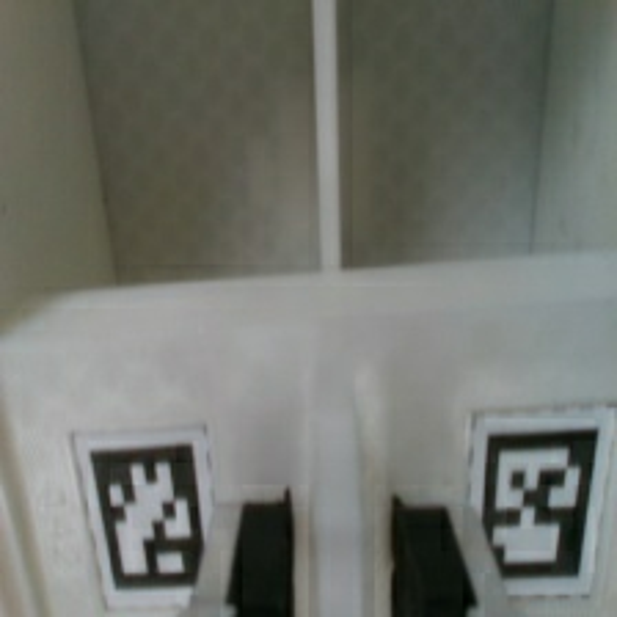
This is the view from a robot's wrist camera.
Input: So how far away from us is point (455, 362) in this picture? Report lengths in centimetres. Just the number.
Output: 7.6
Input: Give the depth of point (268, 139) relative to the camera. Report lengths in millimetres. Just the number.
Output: 122
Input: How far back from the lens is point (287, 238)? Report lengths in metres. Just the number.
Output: 0.130
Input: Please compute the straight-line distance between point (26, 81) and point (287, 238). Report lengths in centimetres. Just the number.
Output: 6.7
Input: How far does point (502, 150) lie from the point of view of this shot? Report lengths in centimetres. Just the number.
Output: 12.3
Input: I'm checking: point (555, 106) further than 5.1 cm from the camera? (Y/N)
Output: Y
